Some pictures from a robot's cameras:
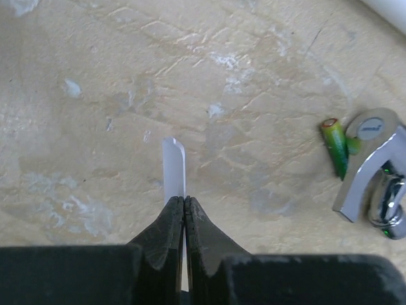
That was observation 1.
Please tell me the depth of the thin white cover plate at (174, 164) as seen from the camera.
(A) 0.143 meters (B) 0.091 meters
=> A
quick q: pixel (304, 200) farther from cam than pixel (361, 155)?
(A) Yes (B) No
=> A
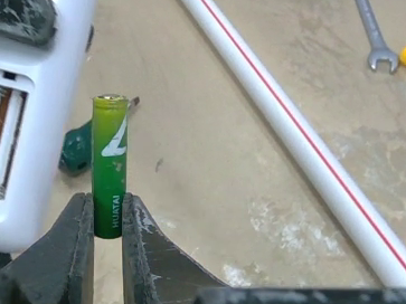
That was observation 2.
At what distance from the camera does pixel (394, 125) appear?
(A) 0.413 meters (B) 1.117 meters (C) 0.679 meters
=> A
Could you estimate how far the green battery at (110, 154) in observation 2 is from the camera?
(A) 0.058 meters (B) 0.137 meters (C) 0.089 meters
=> B
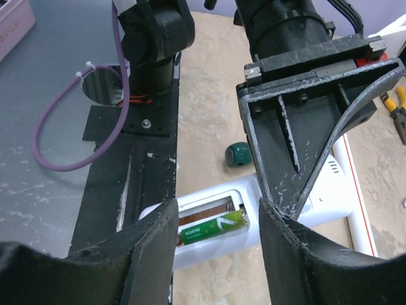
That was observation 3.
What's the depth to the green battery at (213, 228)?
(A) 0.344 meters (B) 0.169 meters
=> B
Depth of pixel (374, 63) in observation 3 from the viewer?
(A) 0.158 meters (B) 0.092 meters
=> A
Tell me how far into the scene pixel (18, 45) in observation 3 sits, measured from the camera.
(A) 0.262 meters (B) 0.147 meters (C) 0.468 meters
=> C
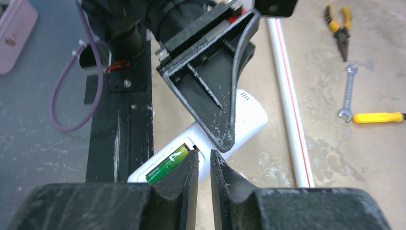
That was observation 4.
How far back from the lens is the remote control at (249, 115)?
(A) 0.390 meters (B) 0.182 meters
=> B
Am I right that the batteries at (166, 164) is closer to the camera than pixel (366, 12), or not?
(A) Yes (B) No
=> A
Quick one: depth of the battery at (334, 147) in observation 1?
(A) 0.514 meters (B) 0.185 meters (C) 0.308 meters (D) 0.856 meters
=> B
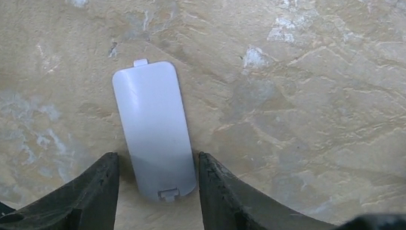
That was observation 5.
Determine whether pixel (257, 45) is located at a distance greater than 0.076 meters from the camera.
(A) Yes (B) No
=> A
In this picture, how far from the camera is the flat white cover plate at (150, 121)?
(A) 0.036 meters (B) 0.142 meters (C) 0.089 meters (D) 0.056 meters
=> B
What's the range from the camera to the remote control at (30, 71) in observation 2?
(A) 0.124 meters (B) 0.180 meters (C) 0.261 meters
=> B
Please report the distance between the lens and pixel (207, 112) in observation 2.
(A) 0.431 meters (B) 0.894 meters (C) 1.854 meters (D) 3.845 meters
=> A
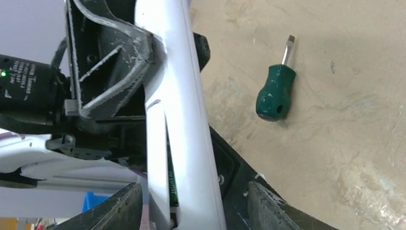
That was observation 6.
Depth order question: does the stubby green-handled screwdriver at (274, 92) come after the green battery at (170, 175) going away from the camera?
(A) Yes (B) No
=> A
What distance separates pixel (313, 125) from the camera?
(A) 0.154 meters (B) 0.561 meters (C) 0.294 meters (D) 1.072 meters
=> C
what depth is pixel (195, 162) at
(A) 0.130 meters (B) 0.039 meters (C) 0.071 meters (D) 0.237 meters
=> A
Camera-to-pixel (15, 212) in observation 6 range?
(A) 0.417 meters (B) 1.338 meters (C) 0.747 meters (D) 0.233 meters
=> C
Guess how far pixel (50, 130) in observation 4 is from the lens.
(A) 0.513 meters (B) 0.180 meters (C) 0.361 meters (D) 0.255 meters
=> C
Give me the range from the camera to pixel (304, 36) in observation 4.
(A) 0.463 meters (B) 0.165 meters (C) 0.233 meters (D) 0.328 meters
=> A
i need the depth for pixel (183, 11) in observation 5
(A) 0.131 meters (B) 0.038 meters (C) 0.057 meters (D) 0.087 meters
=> A
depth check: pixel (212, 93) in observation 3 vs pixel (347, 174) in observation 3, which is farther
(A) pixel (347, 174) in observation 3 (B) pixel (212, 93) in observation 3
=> B
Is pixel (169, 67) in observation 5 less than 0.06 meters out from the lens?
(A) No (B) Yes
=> A
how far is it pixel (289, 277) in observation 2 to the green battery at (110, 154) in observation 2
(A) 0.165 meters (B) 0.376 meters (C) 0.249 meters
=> C
